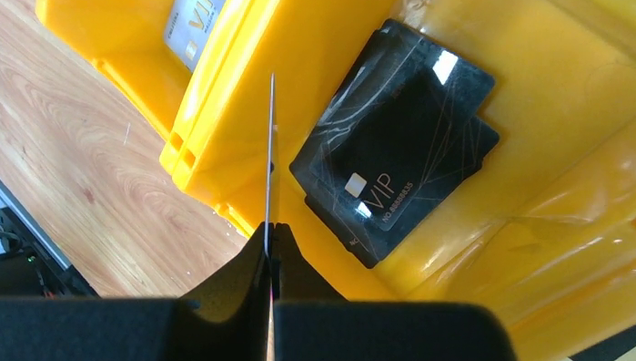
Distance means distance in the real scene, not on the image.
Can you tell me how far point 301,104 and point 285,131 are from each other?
0.019 meters

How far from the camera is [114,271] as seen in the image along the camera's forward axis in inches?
14.79

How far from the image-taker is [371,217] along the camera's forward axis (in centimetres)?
19.9

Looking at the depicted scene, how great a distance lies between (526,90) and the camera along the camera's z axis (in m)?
0.156

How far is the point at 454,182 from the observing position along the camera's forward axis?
0.175 metres

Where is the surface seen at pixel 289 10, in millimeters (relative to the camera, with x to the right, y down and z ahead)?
(-9, -52, 119)

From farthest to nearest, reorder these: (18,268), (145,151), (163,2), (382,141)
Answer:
(18,268), (145,151), (163,2), (382,141)

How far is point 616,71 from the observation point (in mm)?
141

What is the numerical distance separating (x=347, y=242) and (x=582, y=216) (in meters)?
0.105

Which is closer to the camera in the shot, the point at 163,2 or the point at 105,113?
the point at 163,2

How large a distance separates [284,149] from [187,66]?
3.65 inches

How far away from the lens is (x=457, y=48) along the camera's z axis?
0.164 meters

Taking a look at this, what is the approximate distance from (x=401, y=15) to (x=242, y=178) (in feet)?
0.342

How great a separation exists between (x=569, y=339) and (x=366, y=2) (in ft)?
0.414

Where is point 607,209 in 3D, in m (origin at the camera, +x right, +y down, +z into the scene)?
(0.106, 0.011, 0.150)

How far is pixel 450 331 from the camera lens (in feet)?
0.107

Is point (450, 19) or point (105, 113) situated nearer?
point (450, 19)

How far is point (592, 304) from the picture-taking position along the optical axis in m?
0.095

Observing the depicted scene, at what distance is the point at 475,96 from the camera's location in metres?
0.161

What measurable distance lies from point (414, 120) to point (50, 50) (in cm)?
33.7

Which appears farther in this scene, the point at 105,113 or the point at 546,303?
the point at 105,113

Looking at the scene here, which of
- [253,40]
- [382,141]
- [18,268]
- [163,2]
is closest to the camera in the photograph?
[253,40]

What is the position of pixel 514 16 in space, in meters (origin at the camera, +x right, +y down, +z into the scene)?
(0.074, -0.062, 0.152)
